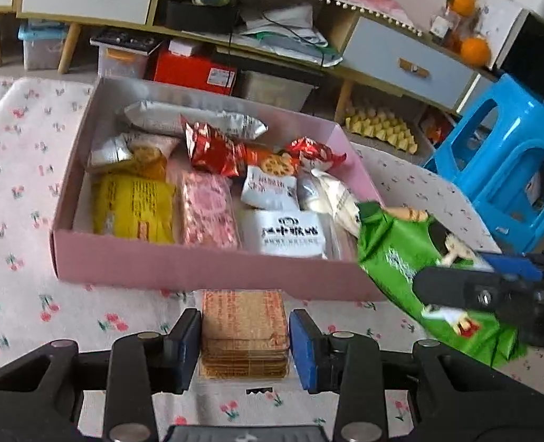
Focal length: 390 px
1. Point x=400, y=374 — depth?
9.1cm or so.
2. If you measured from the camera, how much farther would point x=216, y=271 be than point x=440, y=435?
Looks like 18.1cm.
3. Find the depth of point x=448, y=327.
It's roughly 17.4cm from the lens.
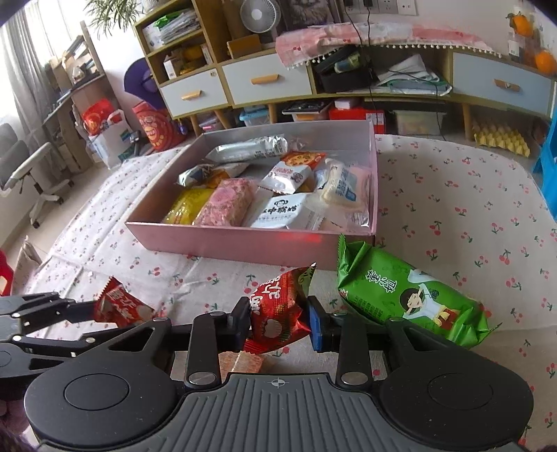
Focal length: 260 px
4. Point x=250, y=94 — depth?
97.8cm or so.
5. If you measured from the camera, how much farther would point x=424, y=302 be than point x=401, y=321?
Looks like 3.8cm.
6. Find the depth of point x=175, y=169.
It's roughly 31.8cm from the lens.
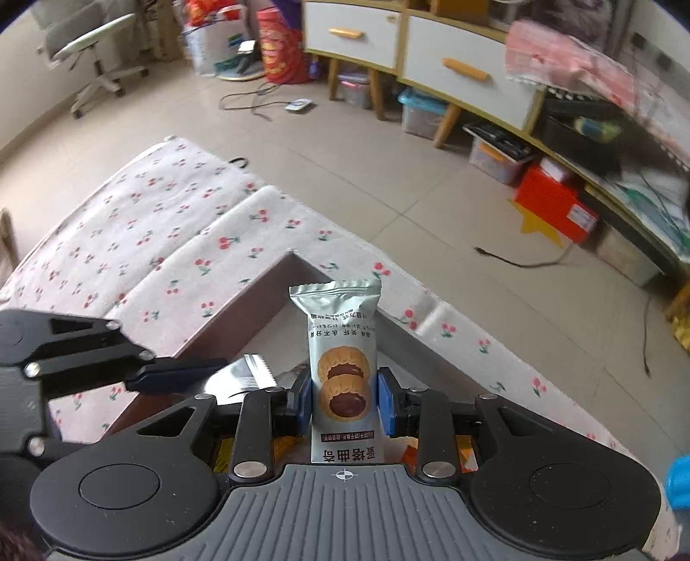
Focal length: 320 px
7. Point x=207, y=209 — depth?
27.2cm or so.
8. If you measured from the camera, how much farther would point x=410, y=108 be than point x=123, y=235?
Looks like 55.8cm.
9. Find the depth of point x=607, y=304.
It's roughly 60.5cm from the lens.
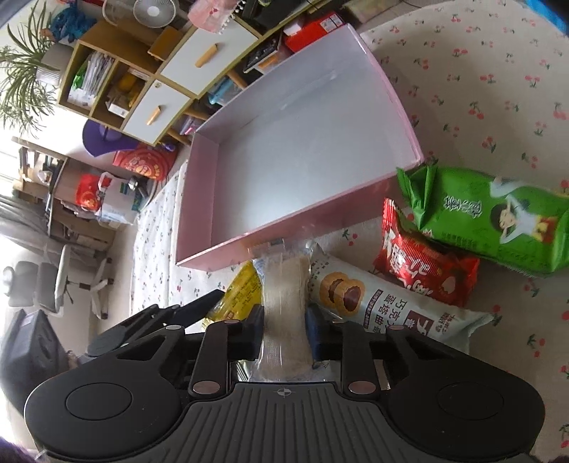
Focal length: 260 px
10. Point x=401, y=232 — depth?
14.0cm or so.
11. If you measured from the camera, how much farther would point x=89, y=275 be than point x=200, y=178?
Looks like 167.5cm.
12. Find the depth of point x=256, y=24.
It's roughly 67.1cm from the lens.
